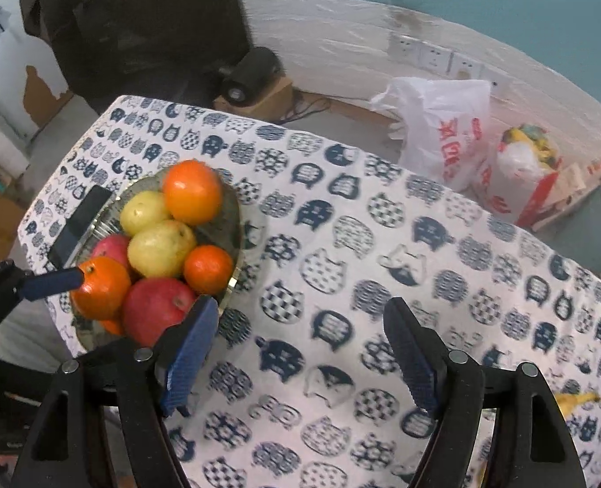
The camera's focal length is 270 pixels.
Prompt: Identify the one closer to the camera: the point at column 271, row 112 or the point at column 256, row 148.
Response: the point at column 256, row 148

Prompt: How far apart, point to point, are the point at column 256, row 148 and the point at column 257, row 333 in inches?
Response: 9in

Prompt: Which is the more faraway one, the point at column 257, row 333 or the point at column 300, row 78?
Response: the point at column 300, row 78

